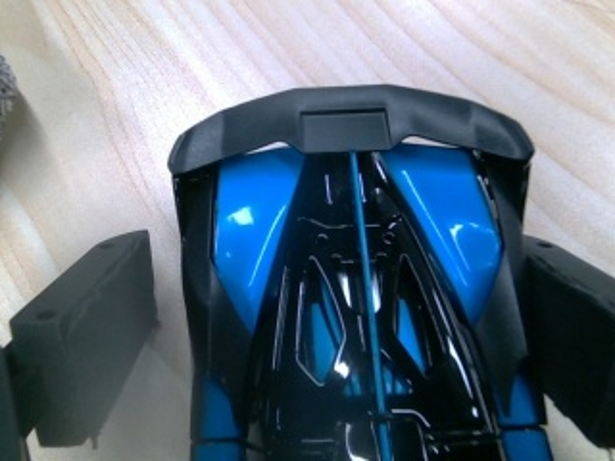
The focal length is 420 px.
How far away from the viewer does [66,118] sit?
0.116 meters

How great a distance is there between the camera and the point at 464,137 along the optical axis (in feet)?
0.239

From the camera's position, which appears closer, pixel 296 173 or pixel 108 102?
pixel 296 173

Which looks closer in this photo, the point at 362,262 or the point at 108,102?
the point at 362,262

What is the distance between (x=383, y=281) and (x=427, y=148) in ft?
0.081

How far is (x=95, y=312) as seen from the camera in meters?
0.064

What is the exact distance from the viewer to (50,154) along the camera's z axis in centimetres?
11.2

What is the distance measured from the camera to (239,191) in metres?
0.070

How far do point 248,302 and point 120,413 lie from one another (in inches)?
2.04

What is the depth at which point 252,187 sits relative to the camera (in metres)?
0.070

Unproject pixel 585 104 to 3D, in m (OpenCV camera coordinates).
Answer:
(0.080, -0.037, 0.126)

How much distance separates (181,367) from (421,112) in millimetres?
75

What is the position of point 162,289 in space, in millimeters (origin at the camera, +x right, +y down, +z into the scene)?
(-36, 15, 102)

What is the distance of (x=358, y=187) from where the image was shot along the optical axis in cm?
6.9

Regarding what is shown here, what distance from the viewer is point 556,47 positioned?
13.2 cm

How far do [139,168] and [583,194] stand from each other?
120 mm

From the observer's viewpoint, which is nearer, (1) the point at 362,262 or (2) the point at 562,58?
(1) the point at 362,262
